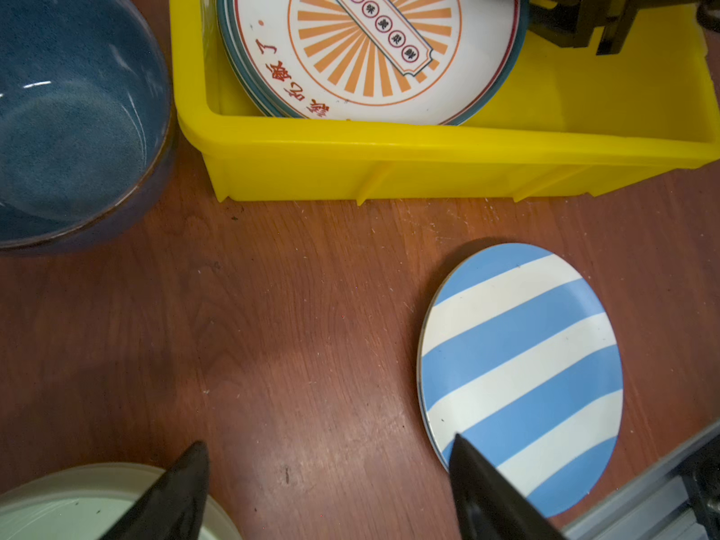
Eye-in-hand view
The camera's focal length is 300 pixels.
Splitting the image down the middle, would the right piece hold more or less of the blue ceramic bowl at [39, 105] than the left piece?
Less
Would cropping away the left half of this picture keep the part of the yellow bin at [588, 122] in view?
Yes
